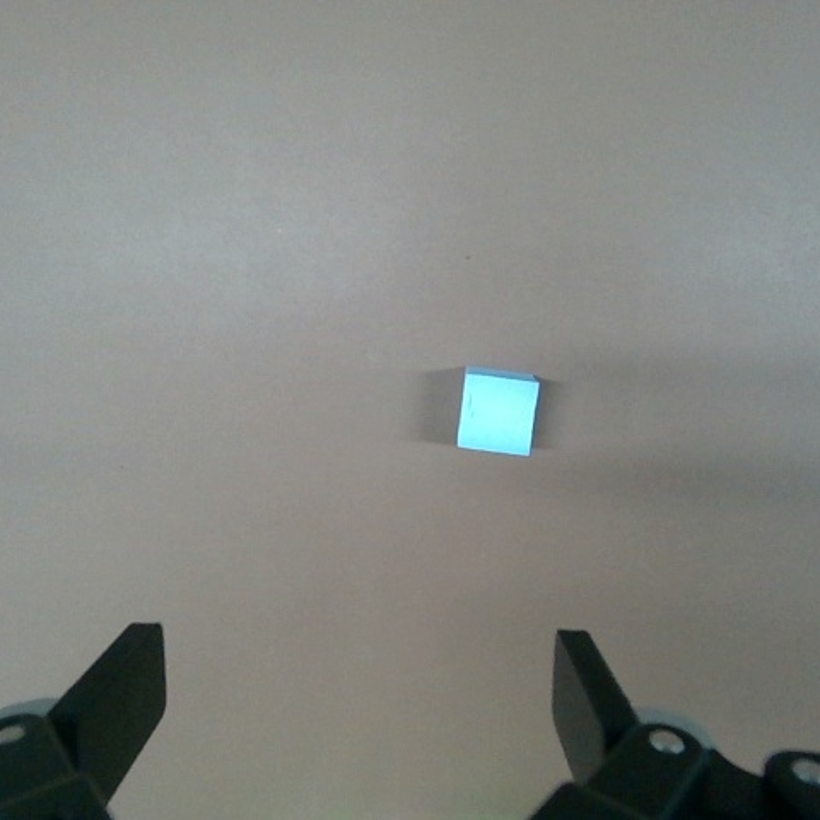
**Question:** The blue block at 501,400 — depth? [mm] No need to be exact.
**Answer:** 530 mm

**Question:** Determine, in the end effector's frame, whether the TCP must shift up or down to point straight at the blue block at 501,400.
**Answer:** up

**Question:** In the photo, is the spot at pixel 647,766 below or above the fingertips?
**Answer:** below

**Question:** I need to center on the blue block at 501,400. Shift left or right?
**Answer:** right

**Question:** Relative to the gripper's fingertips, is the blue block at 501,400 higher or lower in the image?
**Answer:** higher

